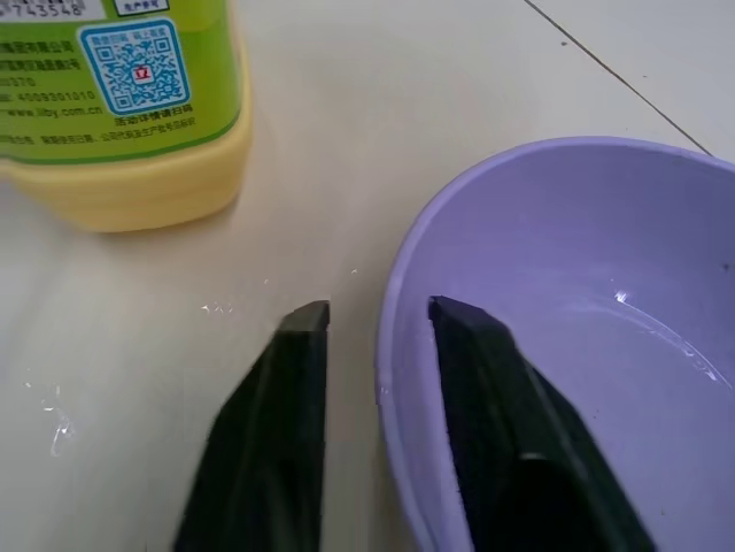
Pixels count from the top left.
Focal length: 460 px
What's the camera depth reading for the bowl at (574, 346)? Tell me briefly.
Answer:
13.6 cm, roughly.
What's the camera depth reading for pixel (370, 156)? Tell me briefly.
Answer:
17.8 cm, roughly.
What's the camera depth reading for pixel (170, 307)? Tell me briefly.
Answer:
13.6 cm, roughly.
